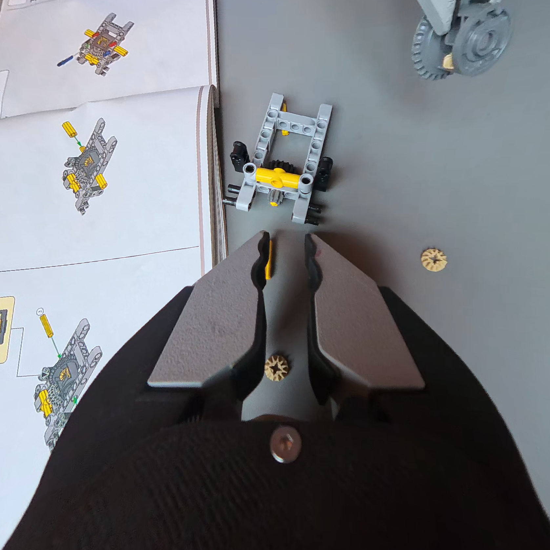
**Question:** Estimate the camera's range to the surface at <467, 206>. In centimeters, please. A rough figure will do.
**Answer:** Around 14 cm.

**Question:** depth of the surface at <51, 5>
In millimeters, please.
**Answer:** Looks like 226 mm.

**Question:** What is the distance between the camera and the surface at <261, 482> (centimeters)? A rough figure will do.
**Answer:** That's 5 cm.

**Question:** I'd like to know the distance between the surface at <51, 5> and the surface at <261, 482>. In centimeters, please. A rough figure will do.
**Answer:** That's roughly 38 cm.

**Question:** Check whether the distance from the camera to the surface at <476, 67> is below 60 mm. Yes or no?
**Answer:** no

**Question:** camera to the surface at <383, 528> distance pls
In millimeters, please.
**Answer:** Approximately 42 mm.

